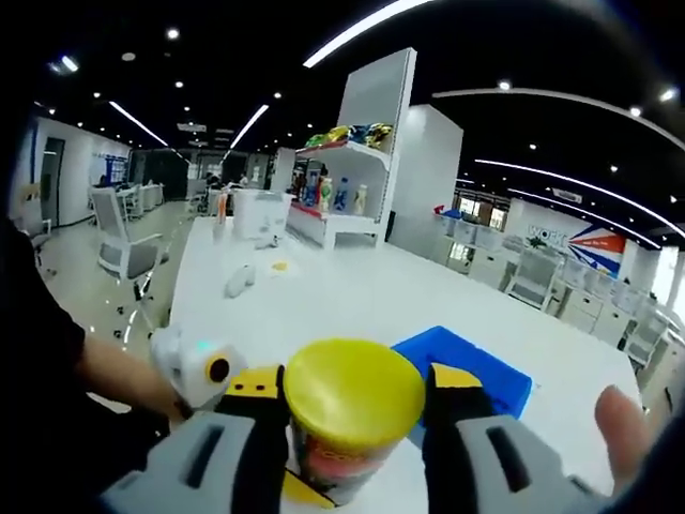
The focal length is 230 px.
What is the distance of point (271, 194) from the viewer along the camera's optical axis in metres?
1.00

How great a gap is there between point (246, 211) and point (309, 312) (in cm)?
68.7

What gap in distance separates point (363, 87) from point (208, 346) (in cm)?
177.5

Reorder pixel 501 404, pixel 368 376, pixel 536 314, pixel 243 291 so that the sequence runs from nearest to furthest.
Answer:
pixel 368 376 < pixel 501 404 < pixel 243 291 < pixel 536 314

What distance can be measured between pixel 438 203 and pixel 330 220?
103.96 inches

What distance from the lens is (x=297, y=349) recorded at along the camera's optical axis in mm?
390

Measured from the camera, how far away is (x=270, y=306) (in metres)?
0.52

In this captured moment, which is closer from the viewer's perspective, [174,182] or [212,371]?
[212,371]

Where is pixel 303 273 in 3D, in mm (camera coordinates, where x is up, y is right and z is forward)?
(-55, -172, 748)

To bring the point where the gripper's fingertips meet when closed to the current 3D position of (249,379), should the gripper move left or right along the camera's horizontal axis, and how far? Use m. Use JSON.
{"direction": "left", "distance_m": 0.057}

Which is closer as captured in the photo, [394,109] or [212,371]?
[212,371]

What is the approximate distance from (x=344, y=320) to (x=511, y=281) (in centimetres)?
215.7

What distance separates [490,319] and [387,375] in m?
0.70

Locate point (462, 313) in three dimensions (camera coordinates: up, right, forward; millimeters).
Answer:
(-178, 346, 646)

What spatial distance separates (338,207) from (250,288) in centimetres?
97.5

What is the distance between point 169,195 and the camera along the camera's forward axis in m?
4.92

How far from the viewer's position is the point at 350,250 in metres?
1.15

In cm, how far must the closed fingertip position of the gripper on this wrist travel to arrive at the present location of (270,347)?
32.3

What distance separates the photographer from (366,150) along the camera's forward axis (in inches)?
41.23

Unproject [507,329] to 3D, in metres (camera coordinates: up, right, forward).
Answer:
(-0.225, 0.480, 0.562)

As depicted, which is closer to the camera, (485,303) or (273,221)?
(485,303)

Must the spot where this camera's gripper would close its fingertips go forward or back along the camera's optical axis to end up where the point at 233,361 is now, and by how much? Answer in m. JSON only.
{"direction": "forward", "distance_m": 0.034}

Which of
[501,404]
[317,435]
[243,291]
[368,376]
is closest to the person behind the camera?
[317,435]

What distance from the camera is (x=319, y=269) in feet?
2.68

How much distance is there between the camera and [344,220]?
43.82 inches

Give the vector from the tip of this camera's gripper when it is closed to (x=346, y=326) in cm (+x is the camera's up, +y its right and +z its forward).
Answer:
(-10.2, -3.0, 37.3)

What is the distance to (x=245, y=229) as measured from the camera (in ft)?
3.26
